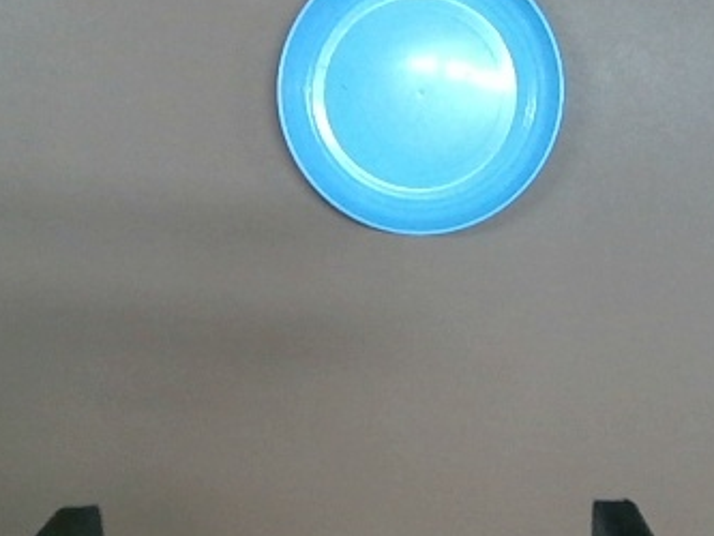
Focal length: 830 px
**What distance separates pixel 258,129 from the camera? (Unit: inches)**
23.7 inches

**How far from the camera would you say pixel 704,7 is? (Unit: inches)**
22.3 inches

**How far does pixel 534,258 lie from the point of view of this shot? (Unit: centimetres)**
60.5 centimetres

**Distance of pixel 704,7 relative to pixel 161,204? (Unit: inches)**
16.4 inches

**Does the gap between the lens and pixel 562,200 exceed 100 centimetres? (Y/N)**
N

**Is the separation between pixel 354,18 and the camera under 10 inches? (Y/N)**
N

